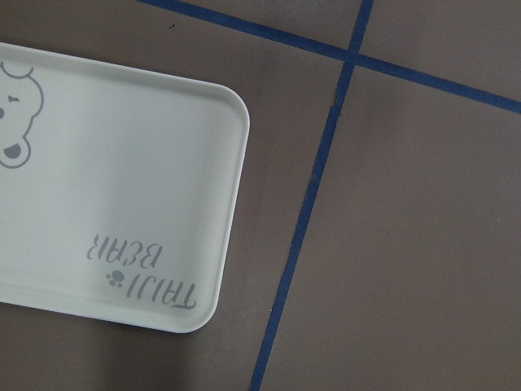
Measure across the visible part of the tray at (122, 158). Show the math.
True size: about 22.6 cm
Edges: (82, 315), (128, 68)
Apparent size = sqrt((128 - 82)^2 + (315 - 68)^2) = 251 px
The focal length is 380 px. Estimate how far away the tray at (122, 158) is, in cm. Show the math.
Distance from the camera = focal length * true size / apparent size = 380 * 22.6 / 251 = 34.2 cm
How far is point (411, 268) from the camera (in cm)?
35.4
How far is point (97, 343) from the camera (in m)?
0.351
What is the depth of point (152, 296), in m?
0.348
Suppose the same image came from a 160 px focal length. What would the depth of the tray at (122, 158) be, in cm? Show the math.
Distance from the camera = focal length * true size / apparent size = 160 * 22.6 / 251 = 14.4 cm
